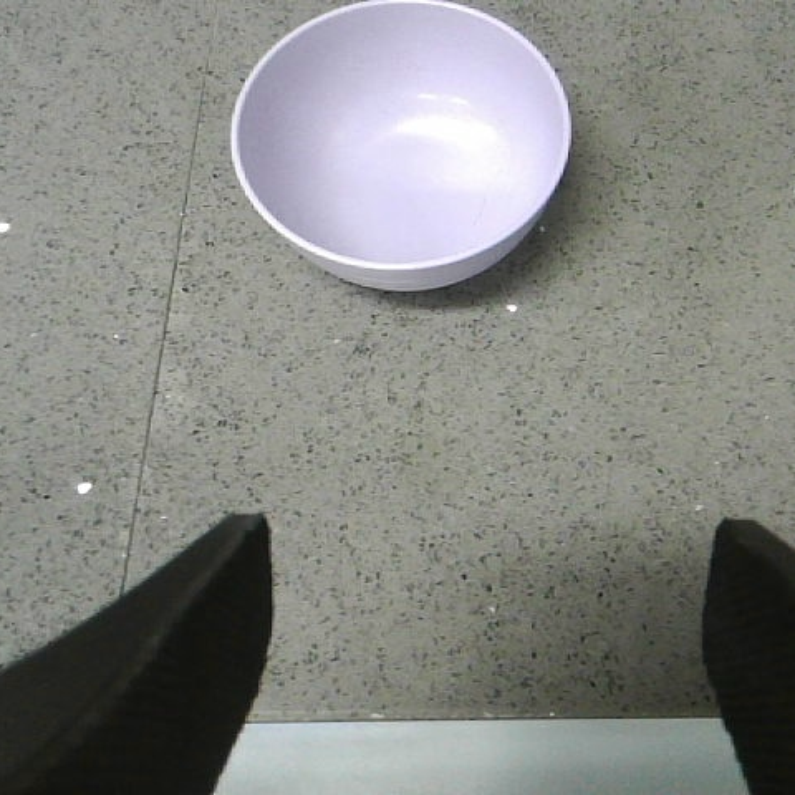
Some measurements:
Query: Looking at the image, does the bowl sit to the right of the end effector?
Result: no
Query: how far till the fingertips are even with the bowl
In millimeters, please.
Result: About 289 millimeters.
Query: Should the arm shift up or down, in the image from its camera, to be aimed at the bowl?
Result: Should be up.
